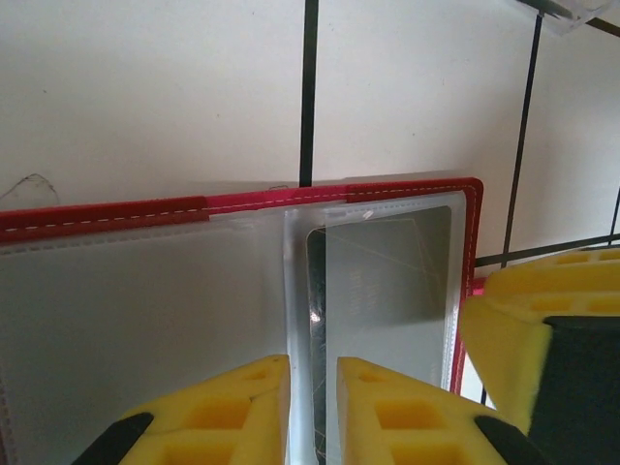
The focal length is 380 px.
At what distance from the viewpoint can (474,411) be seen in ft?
0.212

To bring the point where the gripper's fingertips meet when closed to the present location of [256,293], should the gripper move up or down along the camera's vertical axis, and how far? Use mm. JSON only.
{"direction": "up", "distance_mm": 19}

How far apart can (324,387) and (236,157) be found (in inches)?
2.86

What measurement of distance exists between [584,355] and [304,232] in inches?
2.79

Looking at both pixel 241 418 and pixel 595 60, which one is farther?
pixel 595 60

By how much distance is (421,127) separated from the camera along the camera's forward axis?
0.407 ft

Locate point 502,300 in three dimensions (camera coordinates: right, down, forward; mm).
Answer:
(58, 20, 114)

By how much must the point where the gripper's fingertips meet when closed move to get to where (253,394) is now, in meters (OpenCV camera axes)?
(-0.012, -0.005, -0.023)

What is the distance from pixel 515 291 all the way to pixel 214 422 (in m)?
0.113

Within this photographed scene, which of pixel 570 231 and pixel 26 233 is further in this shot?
pixel 570 231

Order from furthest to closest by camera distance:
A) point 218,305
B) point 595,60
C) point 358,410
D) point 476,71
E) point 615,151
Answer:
point 615,151 → point 595,60 → point 476,71 → point 218,305 → point 358,410

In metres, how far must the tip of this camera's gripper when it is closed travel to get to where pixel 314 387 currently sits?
0.024

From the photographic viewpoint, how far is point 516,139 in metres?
0.151

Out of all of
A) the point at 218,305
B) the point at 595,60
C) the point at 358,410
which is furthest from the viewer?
the point at 595,60

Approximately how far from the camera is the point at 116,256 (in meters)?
0.083

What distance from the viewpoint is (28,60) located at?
71 millimetres

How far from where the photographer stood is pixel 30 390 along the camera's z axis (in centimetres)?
7.9

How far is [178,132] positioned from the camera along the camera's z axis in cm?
8.7

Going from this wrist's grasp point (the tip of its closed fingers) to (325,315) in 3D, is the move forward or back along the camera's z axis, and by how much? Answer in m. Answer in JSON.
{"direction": "forward", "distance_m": 0.017}

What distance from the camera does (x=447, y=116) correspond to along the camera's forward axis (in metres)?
0.129

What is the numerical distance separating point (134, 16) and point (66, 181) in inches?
1.44

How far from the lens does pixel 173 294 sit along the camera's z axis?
9.1 cm

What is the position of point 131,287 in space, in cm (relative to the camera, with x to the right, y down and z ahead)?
(-4.0, 1.2, 8.6)

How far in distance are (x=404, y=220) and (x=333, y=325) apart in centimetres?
4.0

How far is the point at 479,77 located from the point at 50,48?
0.415ft

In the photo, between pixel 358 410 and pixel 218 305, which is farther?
pixel 218 305

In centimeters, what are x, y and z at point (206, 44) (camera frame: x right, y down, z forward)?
(-2.3, -4.3, 8.6)
